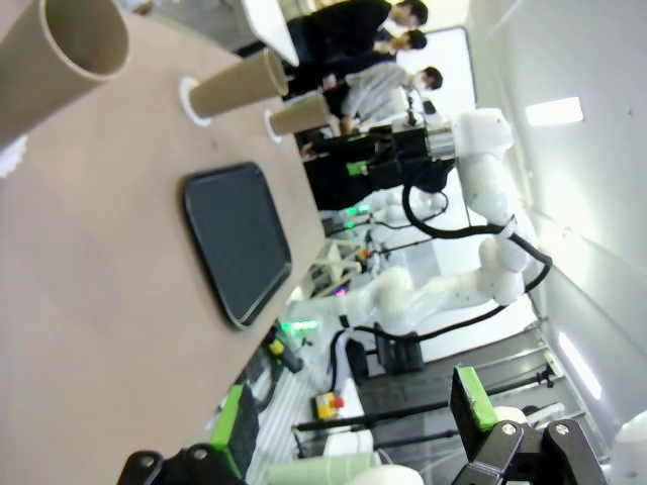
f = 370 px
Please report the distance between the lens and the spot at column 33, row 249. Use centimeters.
26 cm
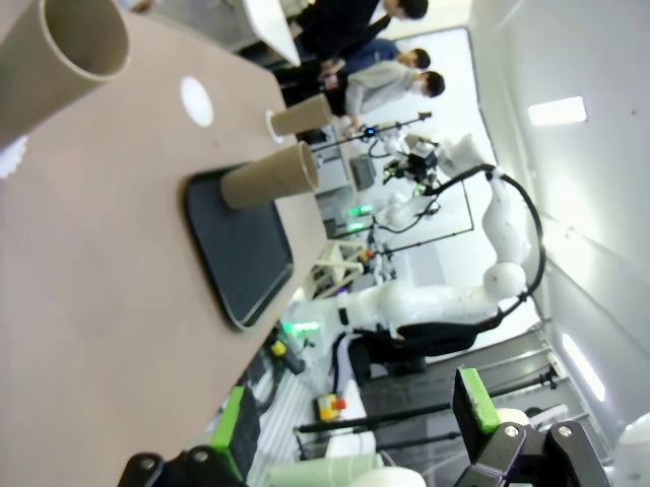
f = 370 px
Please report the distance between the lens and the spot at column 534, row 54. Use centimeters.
264 cm
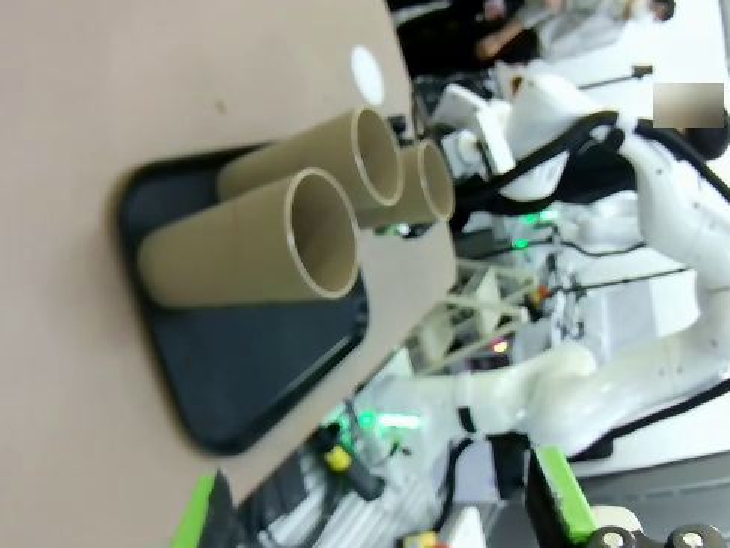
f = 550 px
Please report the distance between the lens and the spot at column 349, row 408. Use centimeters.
94 cm
